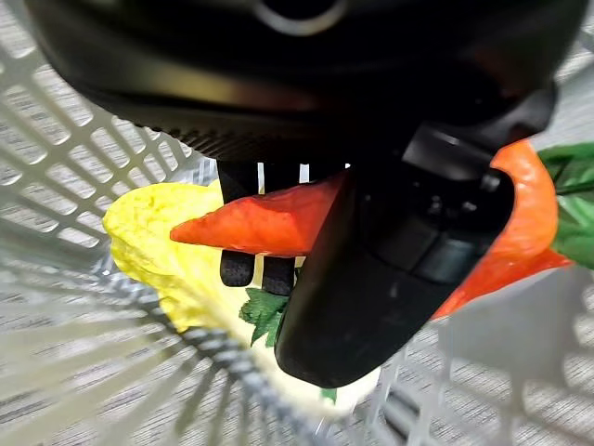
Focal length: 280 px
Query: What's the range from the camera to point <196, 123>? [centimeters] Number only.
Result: 6.1
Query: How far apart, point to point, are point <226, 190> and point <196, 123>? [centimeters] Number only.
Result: 6.8
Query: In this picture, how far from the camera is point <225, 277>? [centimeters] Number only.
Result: 13.4
